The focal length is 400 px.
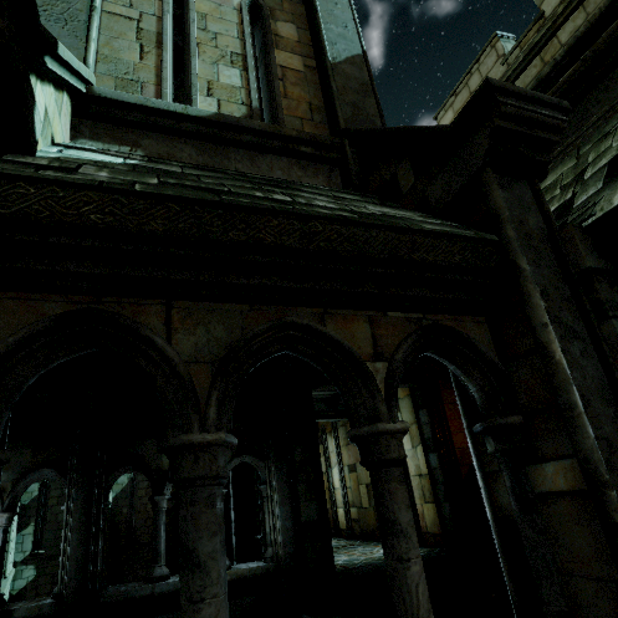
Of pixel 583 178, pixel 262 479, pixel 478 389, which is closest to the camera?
pixel 478 389

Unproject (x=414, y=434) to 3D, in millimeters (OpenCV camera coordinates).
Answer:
(2558, 3080, 9553)

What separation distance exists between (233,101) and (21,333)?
388cm

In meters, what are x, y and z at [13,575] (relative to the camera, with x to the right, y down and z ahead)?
(-10.47, 9.41, 12.90)

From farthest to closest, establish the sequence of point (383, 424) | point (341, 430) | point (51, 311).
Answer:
point (341, 430), point (383, 424), point (51, 311)

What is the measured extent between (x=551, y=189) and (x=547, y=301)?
193cm

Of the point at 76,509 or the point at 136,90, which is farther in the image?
the point at 76,509

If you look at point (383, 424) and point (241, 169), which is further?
point (241, 169)

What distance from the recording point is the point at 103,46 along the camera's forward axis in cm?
431

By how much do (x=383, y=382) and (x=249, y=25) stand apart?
5.21 metres

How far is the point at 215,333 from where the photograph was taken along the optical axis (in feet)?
6.47

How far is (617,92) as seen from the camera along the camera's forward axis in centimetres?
404

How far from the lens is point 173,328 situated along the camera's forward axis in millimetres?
1904

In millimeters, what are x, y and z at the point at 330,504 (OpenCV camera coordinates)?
(737, 6921, 13551)

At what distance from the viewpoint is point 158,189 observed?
190 cm

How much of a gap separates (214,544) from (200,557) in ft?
0.24

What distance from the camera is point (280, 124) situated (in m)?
4.66

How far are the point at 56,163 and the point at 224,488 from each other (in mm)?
6118

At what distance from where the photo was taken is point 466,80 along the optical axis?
1022 cm

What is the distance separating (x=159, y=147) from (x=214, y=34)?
2110 millimetres

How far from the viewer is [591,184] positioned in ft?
10.0

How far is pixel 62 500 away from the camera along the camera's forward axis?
14.6 meters
